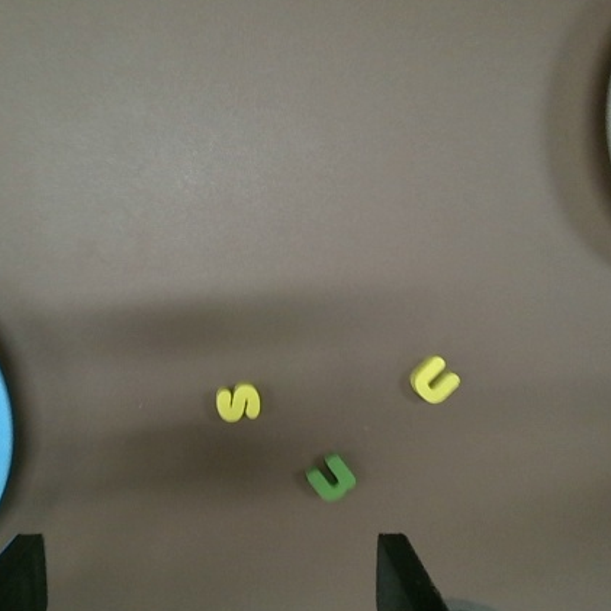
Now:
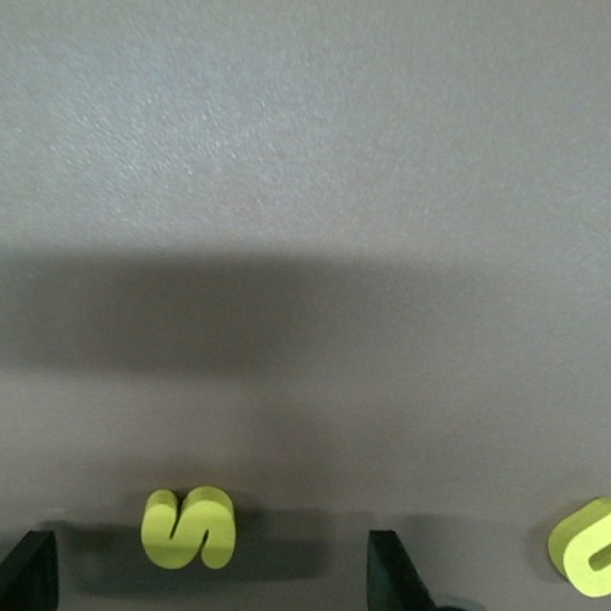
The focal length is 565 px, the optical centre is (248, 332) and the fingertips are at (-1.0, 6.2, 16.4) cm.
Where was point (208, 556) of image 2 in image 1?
[249, 412]
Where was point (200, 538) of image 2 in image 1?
[244, 404]
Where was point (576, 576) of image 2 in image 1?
[424, 394]
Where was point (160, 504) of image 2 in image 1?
[223, 392]
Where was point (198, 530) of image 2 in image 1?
[242, 401]
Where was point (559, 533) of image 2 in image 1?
[413, 375]
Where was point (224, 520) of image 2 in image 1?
[253, 394]
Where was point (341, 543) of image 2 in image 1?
[312, 399]
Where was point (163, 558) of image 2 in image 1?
[228, 417]
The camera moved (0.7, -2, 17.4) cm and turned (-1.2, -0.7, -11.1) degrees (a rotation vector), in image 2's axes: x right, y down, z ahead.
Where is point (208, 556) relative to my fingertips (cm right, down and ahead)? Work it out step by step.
Match in image 1: (249, 412)
Lens distortion: small
With the camera's turn undone = (249, 412) rotated by (1.2, 0.7, 11.1) degrees = (242, 399)
Disparity in y = 399 - 556 = -157 px
Pixels from centre = 399 - 332 = 67 px
Depth = (focal length * move down - pixels from centre * move ahead) / disparity = (565 * (-2) - 67 * 17.4) / (-157) = (-1130 - 1165.8) / (-157) = -2295.8 / (-157) = 14.6 cm
Right of the camera = (x - centre x) * depth / focal length = (208 - 248) * 14.6 / 565 = -1.0 cm
Down from the camera = (y - centre y) * depth / focal length = (556 - 332) * 14.6 / 565 = 5.8 cm
From the fingertips = (right, down, depth) - fingertips = (-1.0, 5.8, 14.6) - (-1.0, 6.2, 16.4) = (0.0, -0.4, -1.8) cm
Is that point where the fingertips would close? yes
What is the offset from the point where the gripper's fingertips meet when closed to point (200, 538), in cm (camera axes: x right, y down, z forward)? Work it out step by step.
Match in image 1: (244, 404)
Lens distortion: small
With the camera's turn undone = (244, 404) rotated by (1.2, 0.7, 11.1) degrees = (238, 391)
Disparity in y = 391 - 538 = -147 px
Pixels from centre = 391 - 332 = 59 px
Depth = (focal length * move down - pixels from centre * move ahead) / disparity = (565 * (-2) - 59 * 17.4) / (-147) = (-1130 - 1026.6) / (-147) = -2156.6 / (-147) = 14.7 cm
Right of the camera = (x - centre x) * depth / focal length = (200 - 248) * 14.7 / 565 = -1.2 cm
Down from the camera = (y - centre y) * depth / focal length = (538 - 332) * 14.7 / 565 = 5.4 cm
From the fingertips = (right, down, depth) - fingertips = (-1.2, 5.4, 14.7) - (-1.0, 6.2, 16.4) = (-0.2, -0.8, -1.7) cm
Is that point where the fingertips would close? yes
